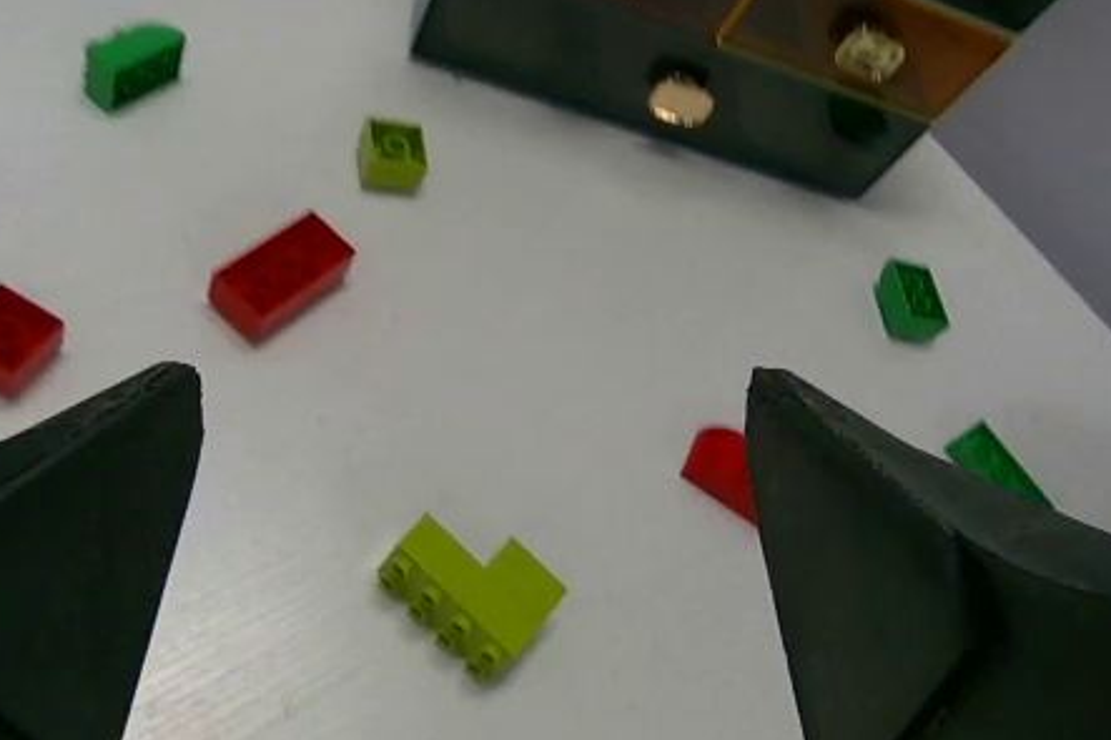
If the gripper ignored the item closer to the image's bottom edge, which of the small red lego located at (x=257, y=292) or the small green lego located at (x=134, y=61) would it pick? the small green lego
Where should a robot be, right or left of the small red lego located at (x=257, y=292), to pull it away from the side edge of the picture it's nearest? right
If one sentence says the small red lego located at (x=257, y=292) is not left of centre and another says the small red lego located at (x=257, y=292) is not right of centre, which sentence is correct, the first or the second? the second
